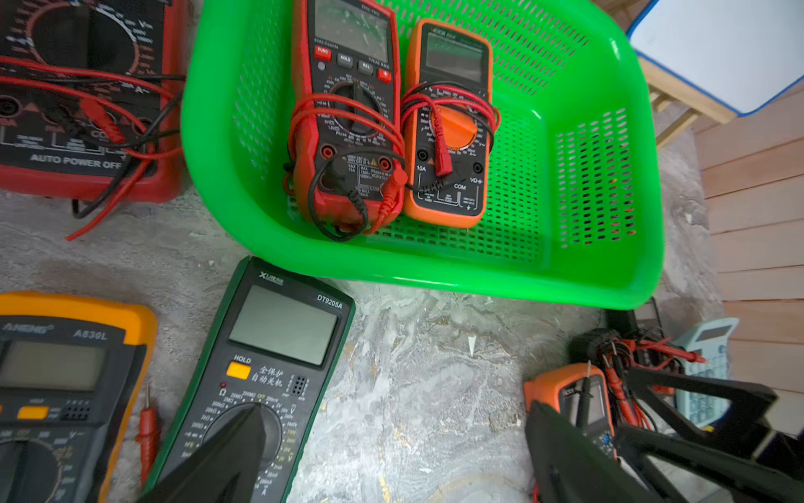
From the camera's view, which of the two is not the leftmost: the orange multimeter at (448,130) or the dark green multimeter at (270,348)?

The orange multimeter.

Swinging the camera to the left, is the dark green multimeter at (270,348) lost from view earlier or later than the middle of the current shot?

Later.

